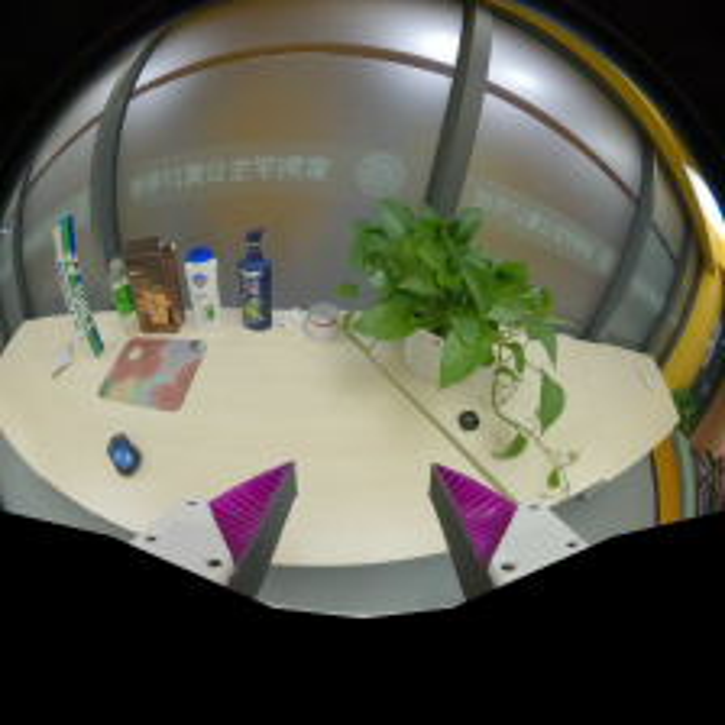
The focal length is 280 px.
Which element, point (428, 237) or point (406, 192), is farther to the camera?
point (406, 192)

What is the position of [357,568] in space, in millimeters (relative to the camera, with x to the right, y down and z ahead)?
(-22, 829, 913)

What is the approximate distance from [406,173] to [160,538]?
780 millimetres

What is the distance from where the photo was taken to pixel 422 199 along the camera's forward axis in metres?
0.648

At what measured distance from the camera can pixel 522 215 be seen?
676 millimetres

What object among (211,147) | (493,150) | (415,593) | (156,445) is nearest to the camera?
(156,445)

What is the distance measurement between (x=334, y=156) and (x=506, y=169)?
0.472m

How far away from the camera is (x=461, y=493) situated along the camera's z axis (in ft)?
0.387

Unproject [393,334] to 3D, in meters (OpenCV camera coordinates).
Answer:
(0.046, -0.040, 0.427)

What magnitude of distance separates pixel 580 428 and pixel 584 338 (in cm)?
75.7

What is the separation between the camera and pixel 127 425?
0.385 metres

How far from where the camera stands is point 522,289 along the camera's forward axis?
43.4cm

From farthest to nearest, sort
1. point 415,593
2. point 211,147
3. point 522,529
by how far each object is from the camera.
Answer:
point 415,593
point 211,147
point 522,529

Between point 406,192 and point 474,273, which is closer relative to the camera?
point 474,273

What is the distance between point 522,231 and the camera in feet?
2.343

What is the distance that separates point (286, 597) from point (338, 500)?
83.0cm

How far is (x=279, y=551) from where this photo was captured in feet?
1.023

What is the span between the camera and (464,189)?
62.5 centimetres

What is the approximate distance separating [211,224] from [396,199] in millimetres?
499

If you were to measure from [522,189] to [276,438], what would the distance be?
90.1 cm

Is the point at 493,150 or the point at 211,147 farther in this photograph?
the point at 493,150

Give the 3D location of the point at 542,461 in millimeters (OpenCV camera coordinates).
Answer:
(382, 213, 488)

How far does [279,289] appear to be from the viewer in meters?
0.791
